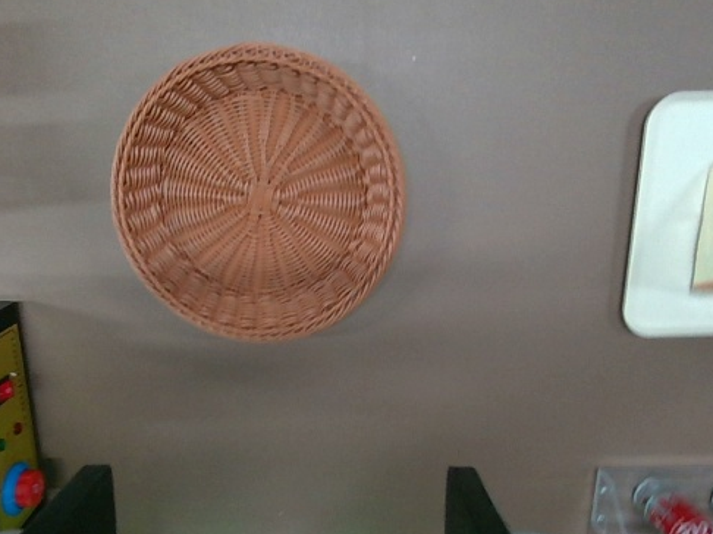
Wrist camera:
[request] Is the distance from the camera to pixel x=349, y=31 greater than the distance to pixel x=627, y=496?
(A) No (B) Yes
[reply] A
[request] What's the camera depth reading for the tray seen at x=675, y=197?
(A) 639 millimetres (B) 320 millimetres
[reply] A
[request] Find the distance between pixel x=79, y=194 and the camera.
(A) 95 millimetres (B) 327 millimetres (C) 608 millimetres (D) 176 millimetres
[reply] C
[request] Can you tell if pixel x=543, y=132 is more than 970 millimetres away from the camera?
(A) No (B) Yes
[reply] A
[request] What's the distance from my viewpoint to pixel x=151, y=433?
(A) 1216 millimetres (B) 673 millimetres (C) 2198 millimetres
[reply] B
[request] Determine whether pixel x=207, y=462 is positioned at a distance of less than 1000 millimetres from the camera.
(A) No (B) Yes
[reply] B
